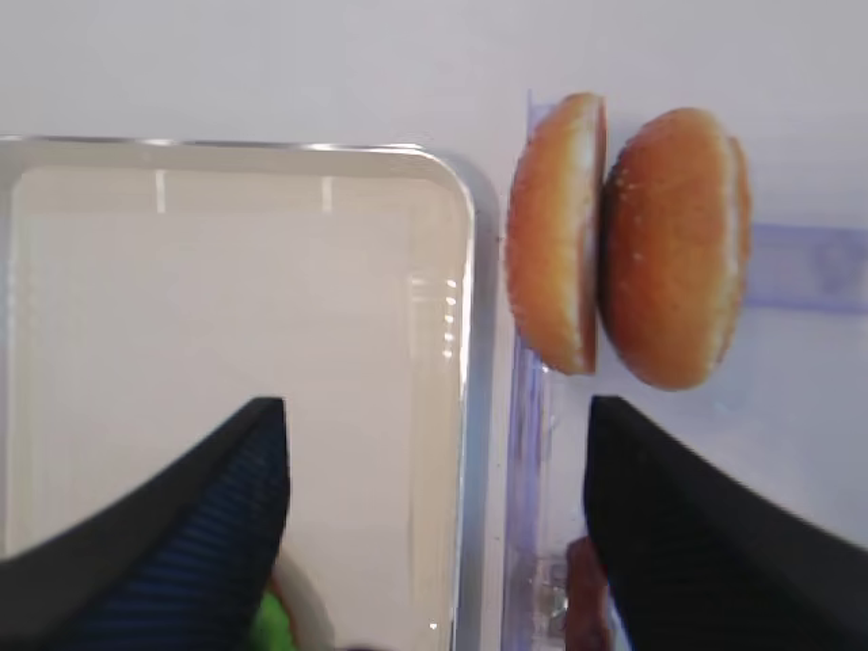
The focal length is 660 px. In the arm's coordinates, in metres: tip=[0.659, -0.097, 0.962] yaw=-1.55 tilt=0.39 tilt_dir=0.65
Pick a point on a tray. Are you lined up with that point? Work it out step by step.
Tray: at (214, 274)
Where the gripper would land: (526, 338)
Error right in the image ≈ -0.149 m
Error up in the image ≈ 0.026 m
Image right, in the arm's axes = (cos(yaw), sin(yaw)) = (cos(-1.55), sin(-1.55)) = (0.021, -1.000)
Image up, in the arm's axes = (-sin(yaw), cos(yaw)) = (1.000, 0.021)
Move = error right × image right + error up × image up = -0.149 × (0.021, -1.000) + 0.026 × (1.000, 0.021) = (0.023, 0.150) m
Goal = tip + move = (0.659, -0.097) + (0.023, 0.150) = (0.682, 0.053) m
Distance to move = √(0.023² + 0.150²) = 0.152 m
Lined up (within 0.02 m)? 0.152 ≥ 0.02, so no
